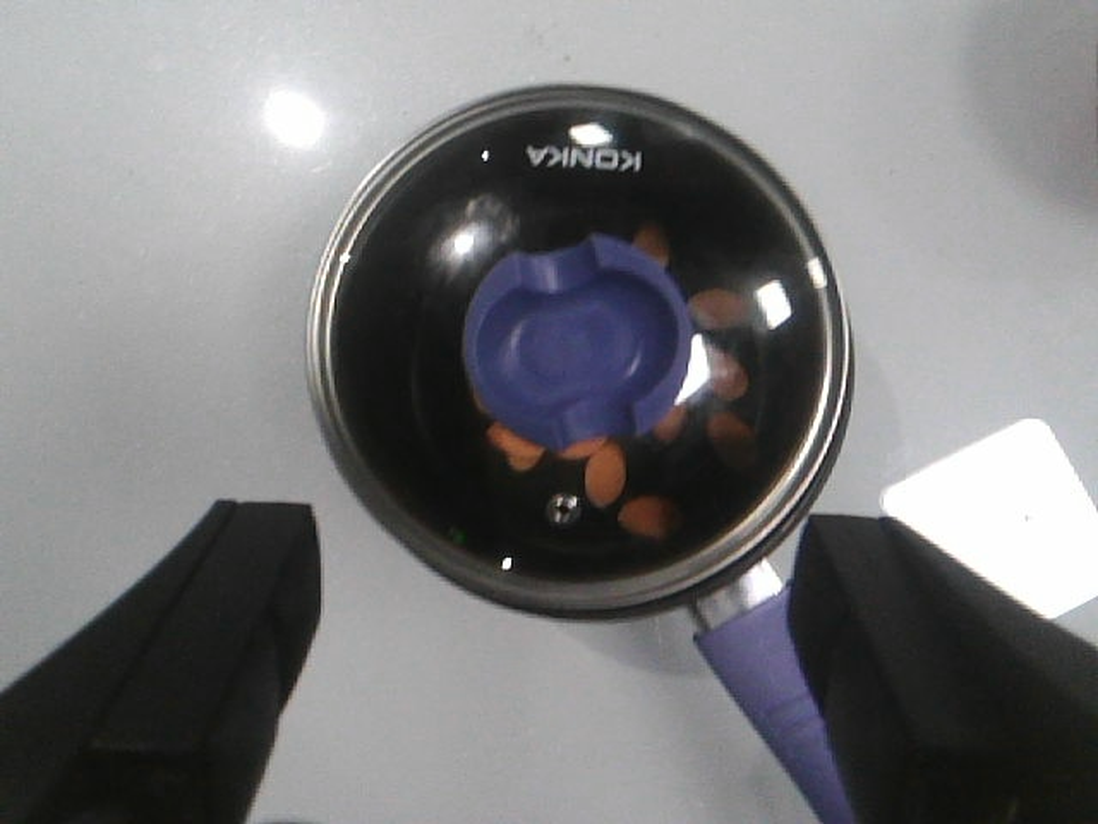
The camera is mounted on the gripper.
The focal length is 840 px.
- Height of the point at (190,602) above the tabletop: 27.9 cm
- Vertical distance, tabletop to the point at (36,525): 0.0 cm
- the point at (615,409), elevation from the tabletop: 13.3 cm
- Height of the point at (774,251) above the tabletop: 9.3 cm
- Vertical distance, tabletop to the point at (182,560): 27.3 cm
